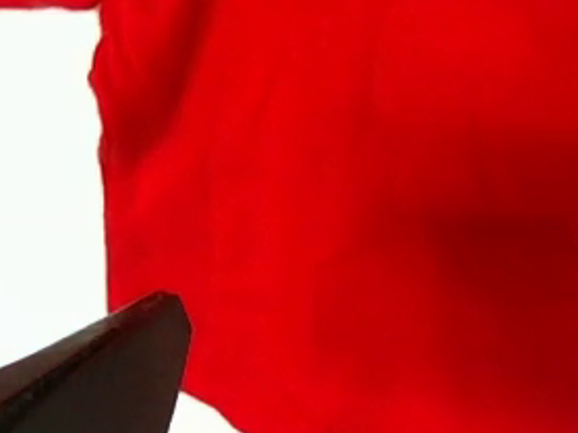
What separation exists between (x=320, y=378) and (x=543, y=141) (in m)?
0.111

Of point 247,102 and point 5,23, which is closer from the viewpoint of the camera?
point 247,102

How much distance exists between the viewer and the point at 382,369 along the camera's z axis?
25.1cm

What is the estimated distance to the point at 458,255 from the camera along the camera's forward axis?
0.222 meters

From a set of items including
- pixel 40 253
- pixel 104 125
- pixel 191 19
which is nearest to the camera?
pixel 191 19

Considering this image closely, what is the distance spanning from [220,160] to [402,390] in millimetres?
89

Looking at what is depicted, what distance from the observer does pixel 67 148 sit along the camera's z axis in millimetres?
277

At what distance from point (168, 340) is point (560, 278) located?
0.368ft

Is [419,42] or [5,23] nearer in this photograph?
[419,42]

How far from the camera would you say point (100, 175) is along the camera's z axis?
0.273m

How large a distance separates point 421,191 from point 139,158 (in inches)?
3.58

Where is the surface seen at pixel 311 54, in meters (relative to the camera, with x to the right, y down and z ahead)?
(0.007, -0.043, 0.219)

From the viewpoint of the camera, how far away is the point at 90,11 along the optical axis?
0.820ft

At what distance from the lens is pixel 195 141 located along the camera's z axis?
249mm

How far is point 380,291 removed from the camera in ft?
0.787

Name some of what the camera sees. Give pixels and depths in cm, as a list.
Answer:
- sleeve (456,235): 22.0 cm

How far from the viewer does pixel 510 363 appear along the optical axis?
22.8 cm

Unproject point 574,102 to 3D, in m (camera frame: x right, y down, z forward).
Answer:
(0.069, -0.028, 0.189)
